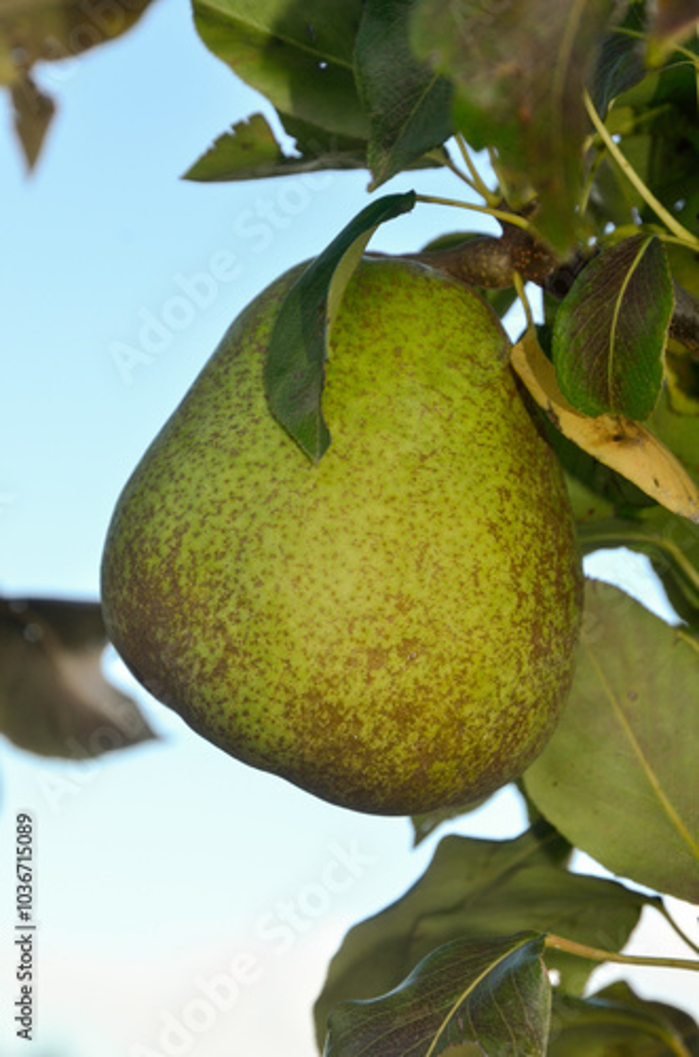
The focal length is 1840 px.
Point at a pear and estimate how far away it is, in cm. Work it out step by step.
Position in the image: (355, 559)
Edges: (360, 267), (360, 808)
Span in pixels = 808 − 267 = 541 px
Physical span ≈ 8.4 cm
Depth = focal length × physical span ÷ span in pixels = 1840 × 8.4 ÷ 541 = 28.6 cm
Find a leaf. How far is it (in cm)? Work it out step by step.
Position in the image: (480, 912)
Edges: (336, 954), (640, 895)
Span in pixels = √((640 − 336)² + (954 − 895)²) = 310 px
Physical span ≈ 6.0 cm
Depth = focal length × physical span ÷ span in pixels = 1840 × 6.0 ÷ 310 = 35.6 cm
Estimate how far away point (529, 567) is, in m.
0.293
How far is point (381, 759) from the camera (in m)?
0.285
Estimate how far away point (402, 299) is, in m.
0.302
